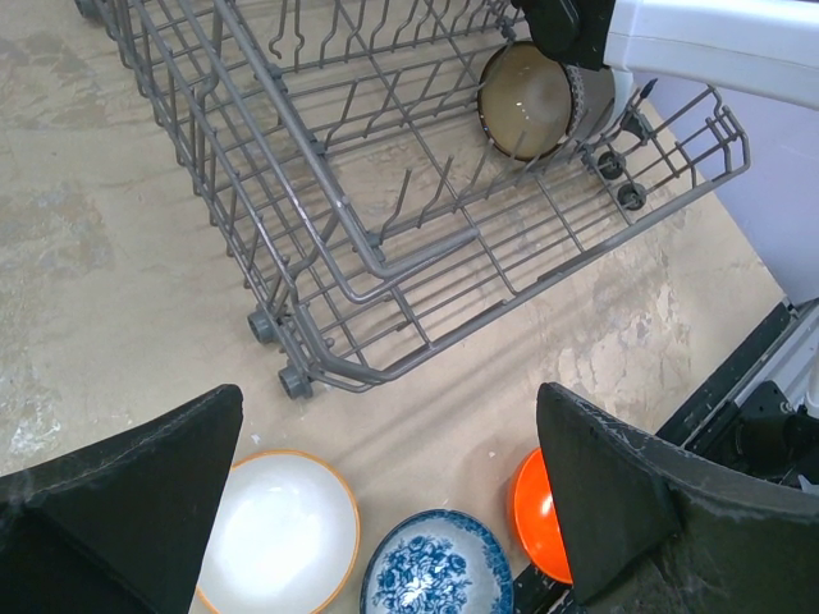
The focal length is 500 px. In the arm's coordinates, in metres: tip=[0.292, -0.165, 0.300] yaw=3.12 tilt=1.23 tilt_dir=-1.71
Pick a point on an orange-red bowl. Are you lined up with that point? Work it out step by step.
Orange-red bowl: pixel (532, 518)
Going straight down, the gripper lands at: (290, 462)
Gap right in the picture ≈ 0.212 m
Gap up in the picture ≈ -0.038 m
Picture right, in the arm's axes = (cos(yaw), sin(yaw)) = (cos(3.12), sin(3.12)) = (-1.000, 0.022)
Picture up, in the arm's axes = (-sin(yaw), cos(yaw)) = (-0.022, -1.000)
Move = gap right × picture right + gap up × picture up = 0.212 × (-1.000, 0.022) + (-0.038) × (-0.022, -1.000) = (-0.211, 0.043) m
Goal = tip + move = (0.292, -0.165) + (-0.211, 0.043) = (0.081, -0.122) m
Length of the move = √((-0.211)² + 0.043²) = 0.215 m
Lined up (within 0.02 m)? 0.215 ≥ 0.02, so no
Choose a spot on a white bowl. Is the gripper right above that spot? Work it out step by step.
White bowl: pixel (283, 546)
Going straight down, the gripper lands at: (290, 462)
Gap right in the picture ≈ 0.003 m
Gap up in the picture ≈ -0.057 m
Picture right, in the arm's axes = (cos(yaw), sin(yaw)) = (cos(3.12), sin(3.12)) = (-1.000, 0.022)
Picture up, in the arm's axes = (-sin(yaw), cos(yaw)) = (-0.022, -1.000)
Move = gap right × picture right + gap up × picture up = 0.003 × (-1.000, 0.022) + (-0.057) × (-0.022, -1.000) = (-0.002, 0.057) m
Goal = tip + move = (0.292, -0.165) + (-0.002, 0.057) = (0.290, -0.108) m
Length of the move = √((-0.002)² + 0.057²) = 0.057 m
Lined up (within 0.02 m)? 0.057 ≥ 0.02, so no
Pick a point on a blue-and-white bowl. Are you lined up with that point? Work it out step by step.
Blue-and-white bowl: pixel (439, 563)
Going straight down, the gripper lands at: (290, 462)
Gap right in the picture ≈ 0.130 m
Gap up in the picture ≈ -0.072 m
Picture right, in the arm's axes = (cos(yaw), sin(yaw)) = (cos(3.12), sin(3.12)) = (-1.000, 0.022)
Picture up, in the arm's axes = (-sin(yaw), cos(yaw)) = (-0.022, -1.000)
Move = gap right × picture right + gap up × picture up = 0.130 × (-1.000, 0.022) + (-0.072) × (-0.022, -1.000) = (-0.128, 0.075) m
Goal = tip + move = (0.292, -0.165) + (-0.128, 0.075) = (0.164, -0.090) m
Length of the move = √((-0.128)² + 0.075²) = 0.148 m
Lined up (within 0.02 m)? 0.148 ≥ 0.02, so no
